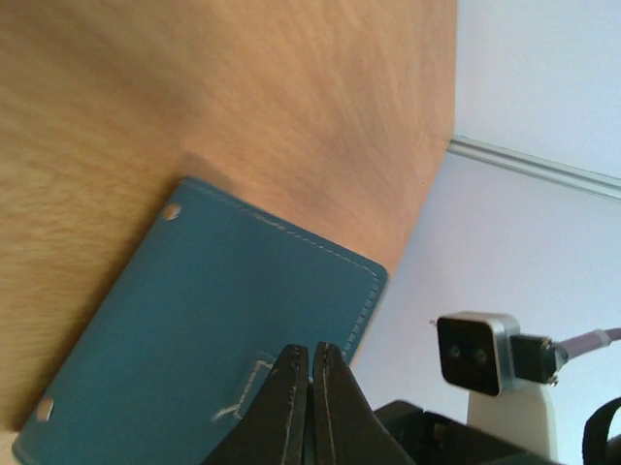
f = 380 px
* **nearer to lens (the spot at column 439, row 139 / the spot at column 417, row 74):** the spot at column 417, row 74
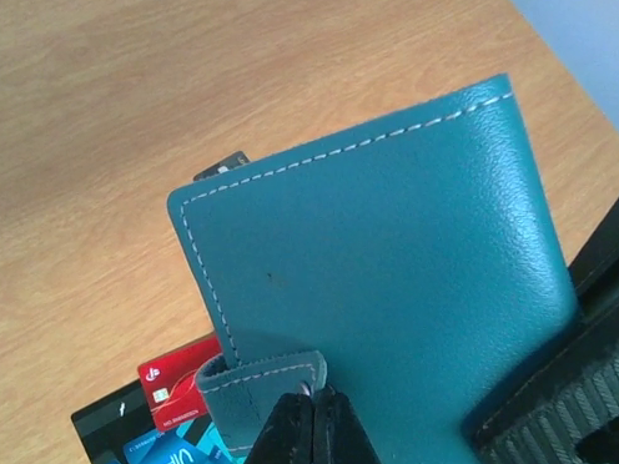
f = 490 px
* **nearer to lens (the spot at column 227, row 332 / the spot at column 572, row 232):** the spot at column 227, row 332
